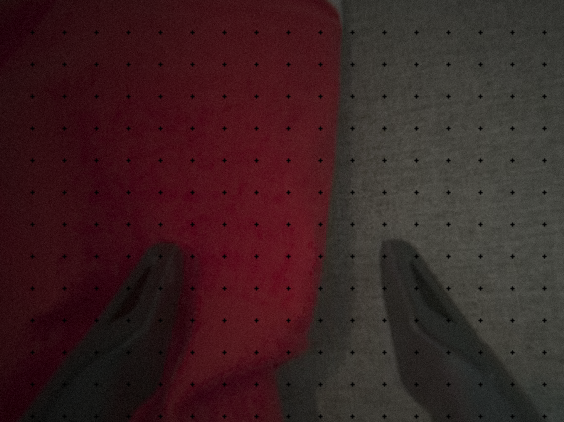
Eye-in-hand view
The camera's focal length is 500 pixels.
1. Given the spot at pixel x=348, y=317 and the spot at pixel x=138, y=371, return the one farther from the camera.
The spot at pixel x=348, y=317.
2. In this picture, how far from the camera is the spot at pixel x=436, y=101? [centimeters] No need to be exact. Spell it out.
Thirteen centimetres.
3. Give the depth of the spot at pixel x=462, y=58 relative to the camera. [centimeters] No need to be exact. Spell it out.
Thirteen centimetres.
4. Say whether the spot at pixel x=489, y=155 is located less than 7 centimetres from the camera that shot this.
No.
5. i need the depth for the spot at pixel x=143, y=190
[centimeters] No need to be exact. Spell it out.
Eleven centimetres.
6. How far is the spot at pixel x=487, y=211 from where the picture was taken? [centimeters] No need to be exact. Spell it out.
Twelve centimetres.
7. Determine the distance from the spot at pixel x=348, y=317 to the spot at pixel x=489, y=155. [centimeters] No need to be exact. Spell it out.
Five centimetres.
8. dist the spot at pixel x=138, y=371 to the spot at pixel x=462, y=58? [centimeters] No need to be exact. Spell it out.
Eleven centimetres.
